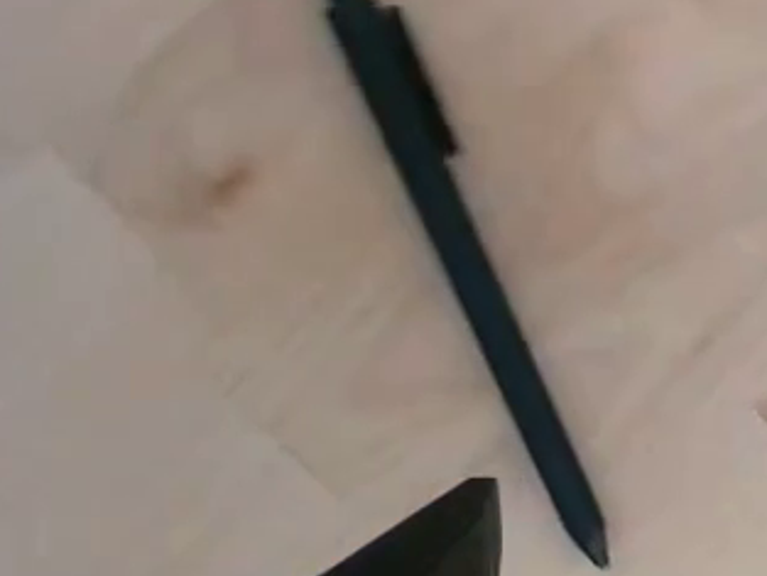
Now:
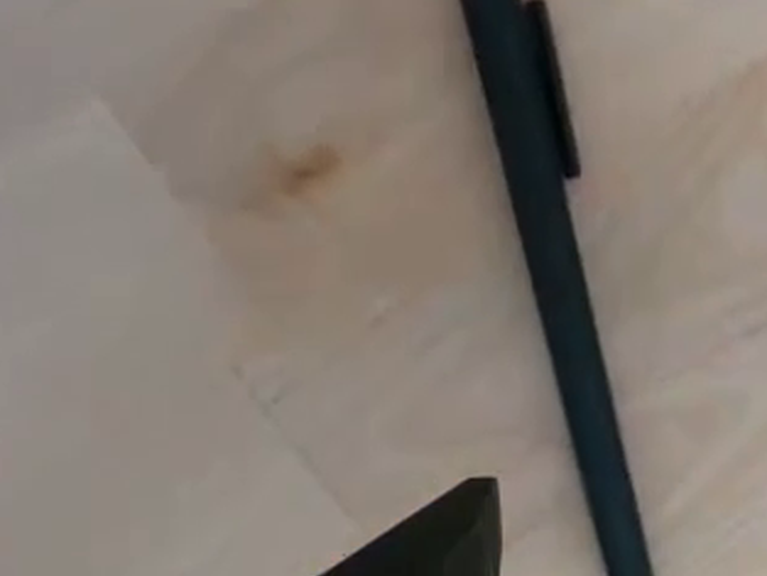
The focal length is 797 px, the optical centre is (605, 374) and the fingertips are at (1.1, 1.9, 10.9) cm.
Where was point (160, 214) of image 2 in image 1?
[111, 237]
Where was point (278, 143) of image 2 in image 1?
[199, 162]
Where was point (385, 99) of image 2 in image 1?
[284, 110]
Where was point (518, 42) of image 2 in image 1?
[385, 46]
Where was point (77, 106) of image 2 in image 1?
[29, 156]
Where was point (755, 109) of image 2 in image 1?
[609, 70]
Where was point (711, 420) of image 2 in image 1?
[625, 353]
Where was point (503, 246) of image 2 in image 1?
[405, 224]
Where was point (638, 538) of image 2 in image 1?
[577, 471]
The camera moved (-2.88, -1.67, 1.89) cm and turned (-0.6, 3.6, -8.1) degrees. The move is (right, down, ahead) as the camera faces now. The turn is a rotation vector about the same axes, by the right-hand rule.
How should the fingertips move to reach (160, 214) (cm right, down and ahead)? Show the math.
Match in image 1: (111, 237)
Lens distortion: small
Without the rotation = (111, 237) rotated by (0.6, -3.6, 8.1) degrees = (64, 148)
Shift in x = 64 - 160 = -96 px
Pixels from centre = 64 - 605 = -541 px
Depth = (focal length * move right - pixels from centre * move ahead) / shift = (797 * (-2.88) - (-541) * 1.89) / (-96) = (-2295.36 - (-1022.49)) / (-96) = -1272.87 / (-96) = 13.3 cm
Right of the camera = (x - centre x) * depth / focal length = (160 - 605) * 13.3 / 797 = -7.4 cm
Down from the camera = (y - centre y) * depth / focal length = (214 - 374) * 13.3 / 797 = -2.7 cm
From the fingertips = (right, down, depth) - fingertips = (-7.4, -2.7, 13.3) - (1.1, 1.9, 10.9) = (-8.5, -4.6, 2.4) cm
Between the fingers? no
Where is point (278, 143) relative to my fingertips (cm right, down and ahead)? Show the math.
Match in image 1: (199, 162)
Lens distortion: small
Without the rotation = (199, 162) rotated by (0.6, -3.6, 8.1) degrees = (169, 85)
Shift in x = 169 - 278 = -109 px
Pixels from centre = 169 - 605 = -436 px
Depth = (focal length * move right - pixels from centre * move ahead) / shift = (797 * (-2.88) - (-436) * 1.89) / (-109) = (-2295.36 - (-824.04)) / (-109) = -1471.32 / (-109) = 13.5 cm
Right of the camera = (x - centre x) * depth / focal length = (278 - 605) * 13.5 / 797 = -5.5 cm
Down from the camera = (y - centre y) * depth / focal length = (143 - 374) * 13.5 / 797 = -3.9 cm
From the fingertips = (right, down, depth) - fingertips = (-5.5, -3.9, 13.5) - (1.1, 1.9, 10.9) = (-6.6, -5.8, 2.6) cm
Between the fingers? no
